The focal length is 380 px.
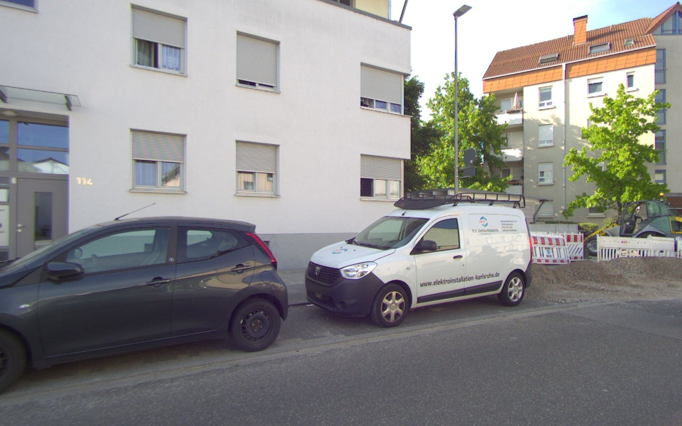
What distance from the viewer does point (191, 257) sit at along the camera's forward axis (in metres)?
3.98

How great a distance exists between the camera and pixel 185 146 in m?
9.25

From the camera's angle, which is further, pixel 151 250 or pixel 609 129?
pixel 609 129

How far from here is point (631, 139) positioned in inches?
975

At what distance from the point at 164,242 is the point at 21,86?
21.5ft

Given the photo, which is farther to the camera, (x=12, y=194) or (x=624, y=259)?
(x=624, y=259)

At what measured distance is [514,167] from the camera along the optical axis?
102 feet

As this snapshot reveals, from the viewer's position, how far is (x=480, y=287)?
644 cm

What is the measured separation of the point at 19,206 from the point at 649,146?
31356mm

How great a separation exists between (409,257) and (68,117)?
7.65m

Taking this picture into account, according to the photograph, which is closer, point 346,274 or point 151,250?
point 151,250

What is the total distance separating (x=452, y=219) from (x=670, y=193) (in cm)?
2946

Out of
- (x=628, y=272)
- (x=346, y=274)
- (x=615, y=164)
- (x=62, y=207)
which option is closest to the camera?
(x=346, y=274)

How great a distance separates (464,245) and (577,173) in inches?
1038

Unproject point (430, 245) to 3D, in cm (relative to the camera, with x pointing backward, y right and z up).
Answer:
(-573, 136, -47)

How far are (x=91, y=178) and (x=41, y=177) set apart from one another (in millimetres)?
1133

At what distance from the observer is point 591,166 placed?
23393 millimetres

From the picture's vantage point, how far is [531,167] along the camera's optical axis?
95.8 feet

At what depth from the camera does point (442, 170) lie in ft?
87.9

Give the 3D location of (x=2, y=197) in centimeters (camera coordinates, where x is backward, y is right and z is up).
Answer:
(-803, -707, 31)

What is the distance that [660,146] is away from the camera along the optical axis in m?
27.1

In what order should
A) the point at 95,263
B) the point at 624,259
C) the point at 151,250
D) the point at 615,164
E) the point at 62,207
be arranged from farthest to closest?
the point at 615,164, the point at 624,259, the point at 62,207, the point at 151,250, the point at 95,263

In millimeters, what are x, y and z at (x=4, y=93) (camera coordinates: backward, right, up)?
(-7559, -6607, 2262)
